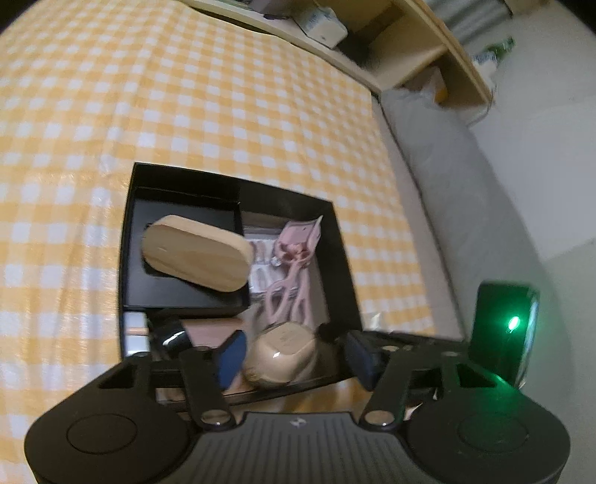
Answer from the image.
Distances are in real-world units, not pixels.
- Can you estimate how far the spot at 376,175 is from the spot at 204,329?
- ~429 mm
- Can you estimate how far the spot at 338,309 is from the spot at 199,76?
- ~366 mm
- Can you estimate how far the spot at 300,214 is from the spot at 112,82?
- ~295 mm
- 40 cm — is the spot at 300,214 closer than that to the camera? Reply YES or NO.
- YES
